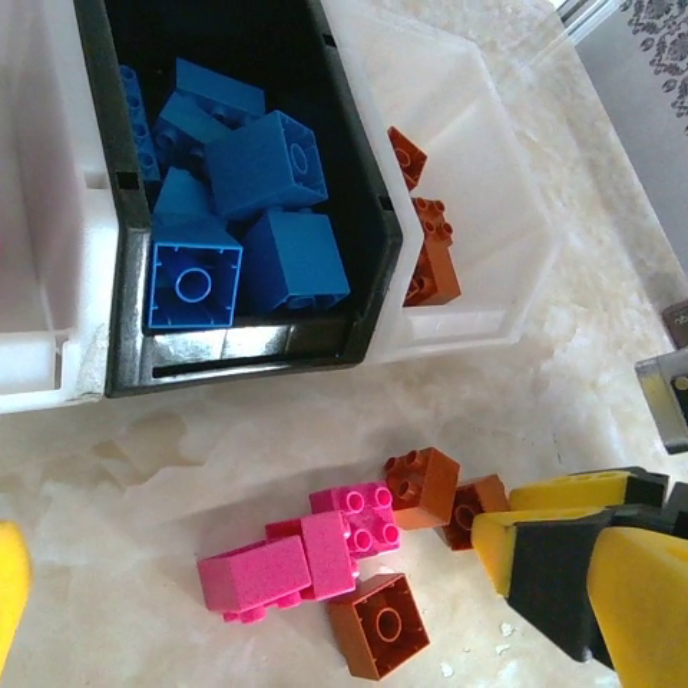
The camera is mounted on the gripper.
Suppose the gripper picks items starting from the bottom of the frame and working up. Which of the blue brick @ (293, 264) or the orange-brown lego @ (376, 619) does it pick first?
The orange-brown lego
If you rotated this photo by 180 degrees, would the orange-brown lego @ (376, 619) be the lower of the two, compared with the blue brick @ (293, 264)?
No
